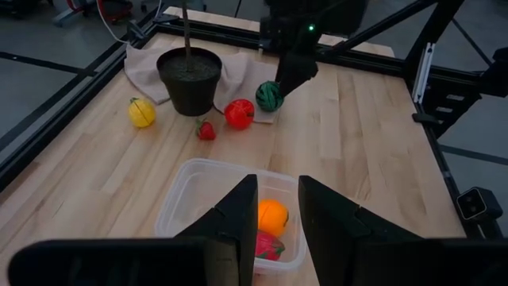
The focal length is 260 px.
If I slice the image with a vertical cut through the gripper, which piece, left or right, would contain the strawberry at (205, 132)?
Answer: left
When laying out callouts, which side of the strawberry at (205, 132), right or left, is farther from the gripper?
Answer: left
